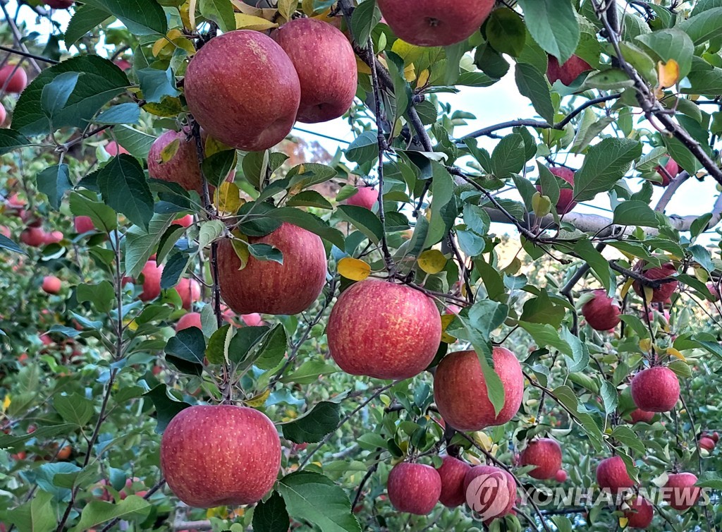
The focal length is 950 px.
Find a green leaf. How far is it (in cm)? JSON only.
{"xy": [313, 423], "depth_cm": 79.1}
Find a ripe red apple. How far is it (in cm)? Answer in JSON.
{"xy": [243, 90], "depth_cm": 65.9}
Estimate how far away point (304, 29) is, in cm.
72.0
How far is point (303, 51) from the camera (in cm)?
71.2
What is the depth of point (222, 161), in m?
0.723
